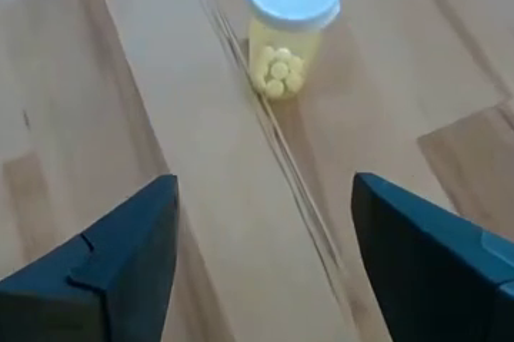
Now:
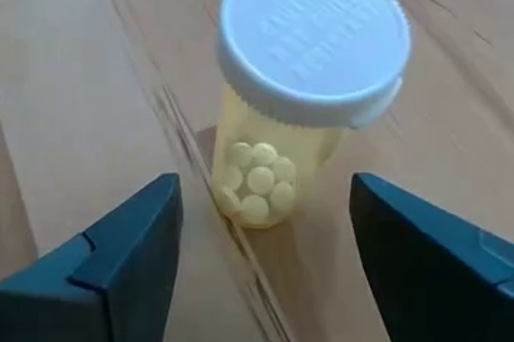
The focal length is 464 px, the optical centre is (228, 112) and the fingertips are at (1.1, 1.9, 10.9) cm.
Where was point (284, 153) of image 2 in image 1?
[296, 53]
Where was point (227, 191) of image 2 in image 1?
[259, 77]
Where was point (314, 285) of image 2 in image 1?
[310, 134]
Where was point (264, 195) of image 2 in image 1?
[282, 80]
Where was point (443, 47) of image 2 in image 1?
out of view
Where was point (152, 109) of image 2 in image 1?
[211, 24]
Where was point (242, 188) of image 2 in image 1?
[267, 75]
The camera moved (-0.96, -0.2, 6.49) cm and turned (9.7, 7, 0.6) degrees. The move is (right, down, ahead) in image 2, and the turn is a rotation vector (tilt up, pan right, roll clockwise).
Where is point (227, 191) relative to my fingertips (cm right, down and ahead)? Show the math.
In image 1: (259, 77)
Lens distortion: small
With the camera's turn undone = (259, 77) rotated by (-9.7, -7, -0.6) degrees = (202, 156)
Parallax in y = 156 - 191 = -35 px
Pixels from centre = 156 - 112 = 44 px
Depth = (focal length · move down - pixels from centre · move ahead) / parallax = (464 · (-0.2) - 44 · 6.49) / (-35) = (-92.8 - 285.56) / (-35) = -378.36 / (-35) = 10.8 cm
Right of the camera = (x - centre x) · depth / focal length = (227 - 228) · 10.8 / 464 = 0.0 cm
Down from the camera = (y - centre y) · depth / focal length = (191 - 112) · 10.8 / 464 = 1.8 cm
Offset = (right, down, depth) - fingertips = (0.0, 1.8, 10.8) - (1.1, 1.9, 10.9) = (-1.1, -0.1, -0.1) cm
If I closed now, would that point be between the fingertips? yes
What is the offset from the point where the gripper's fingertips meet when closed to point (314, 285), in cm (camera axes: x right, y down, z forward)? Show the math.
In image 1: (310, 134)
Lens distortion: small
With the camera's turn undone = (310, 134) rotated by (-9.7, -7, -0.6) degrees = (254, 213)
Parallax in y = 213 - 285 = -72 px
Pixels from centre = 213 - 112 = 101 px
Depth = (focal length · move down - pixels from centre · move ahead) / parallax = (464 · (-0.2) - 101 · 6.49) / (-72) = (-92.8 - 655.49) / (-72) = -748.29 / (-72) = 10.4 cm
Right of the camera = (x - centre x) · depth / focal length = (314 - 228) · 10.4 / 464 = 1.9 cm
Down from the camera = (y - centre y) · depth / focal length = (285 - 112) · 10.4 / 464 = 3.9 cm
Offset = (right, down, depth) - fingertips = (1.9, 3.9, 10.4) - (1.1, 1.9, 10.9) = (0.8, 2.0, -0.5) cm
If I closed now, would that point be between the fingertips? maybe
